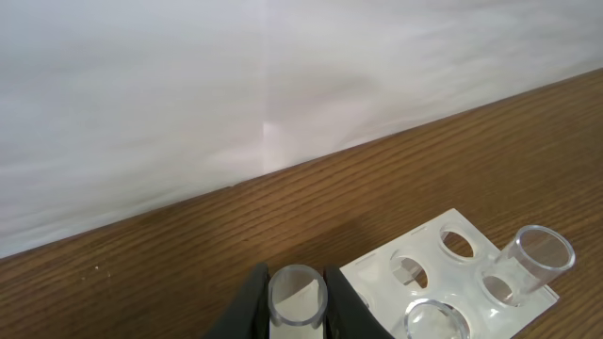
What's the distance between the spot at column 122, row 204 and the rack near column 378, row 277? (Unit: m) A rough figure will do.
Just about 0.21 m.
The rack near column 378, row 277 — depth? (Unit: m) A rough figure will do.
The depth is 0.12 m.
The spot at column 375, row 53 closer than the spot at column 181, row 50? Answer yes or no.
no
